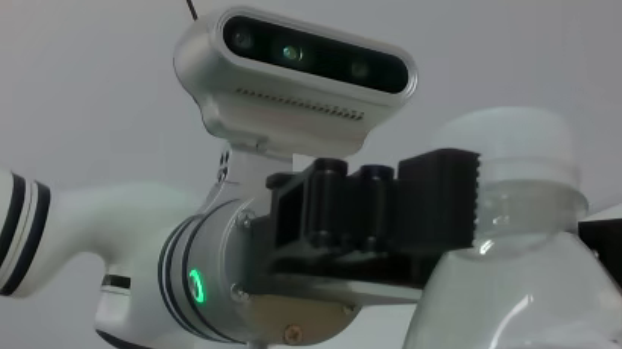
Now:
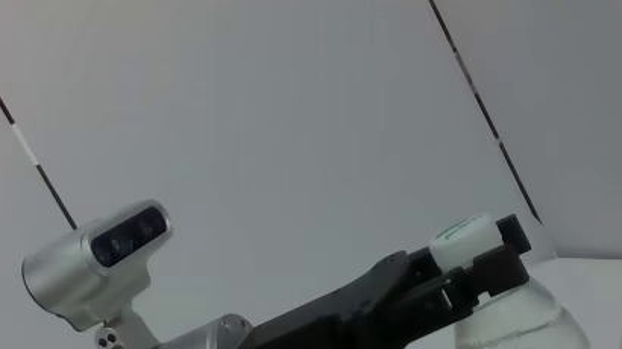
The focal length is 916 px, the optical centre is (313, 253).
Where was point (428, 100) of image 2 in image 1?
out of view
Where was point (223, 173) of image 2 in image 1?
[372, 18]
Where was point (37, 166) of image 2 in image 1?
out of view
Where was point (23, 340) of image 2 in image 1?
[141, 161]
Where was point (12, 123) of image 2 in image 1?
out of view
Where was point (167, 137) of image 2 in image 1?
out of view
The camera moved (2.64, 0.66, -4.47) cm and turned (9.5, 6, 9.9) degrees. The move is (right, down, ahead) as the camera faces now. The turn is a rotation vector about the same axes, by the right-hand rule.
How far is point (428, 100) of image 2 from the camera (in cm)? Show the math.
Same point in image 1: out of view, so can't triangulate
Depth by eye ~ 89.7 cm
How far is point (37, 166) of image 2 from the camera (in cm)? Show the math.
Same point in image 1: out of view, so can't triangulate
Depth by eye ~ 78.8 cm
